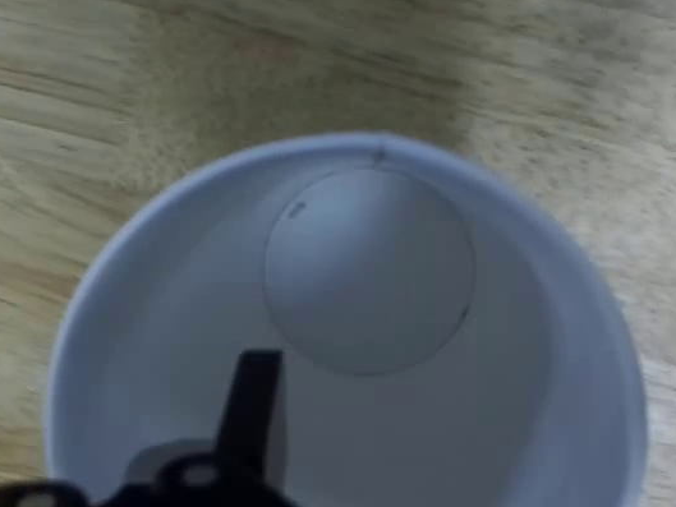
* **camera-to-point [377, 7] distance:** 25.6 centimeters
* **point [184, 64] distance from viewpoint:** 26.2 centimeters
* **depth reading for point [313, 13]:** 25.8 centimeters
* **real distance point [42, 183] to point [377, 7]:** 10.7 centimeters
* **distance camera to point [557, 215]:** 26.3 centimeters
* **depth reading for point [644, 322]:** 26.8 centimeters
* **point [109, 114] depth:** 26.6 centimeters
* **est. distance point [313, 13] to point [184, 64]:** 3.8 centimeters
